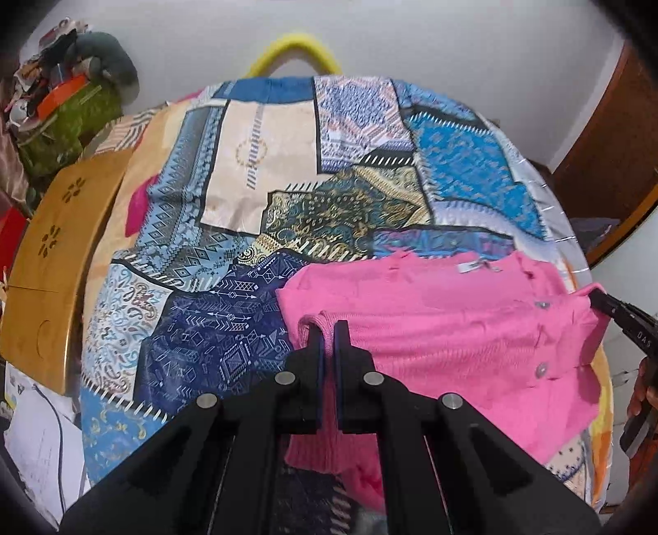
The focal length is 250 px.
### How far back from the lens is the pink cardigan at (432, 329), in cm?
16.2 cm.

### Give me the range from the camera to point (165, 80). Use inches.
32.7 in.

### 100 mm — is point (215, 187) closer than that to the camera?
No.

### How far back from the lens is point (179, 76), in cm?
83.8 cm.

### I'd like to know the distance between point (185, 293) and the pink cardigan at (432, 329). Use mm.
235 mm.

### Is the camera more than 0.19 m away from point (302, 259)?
Yes.

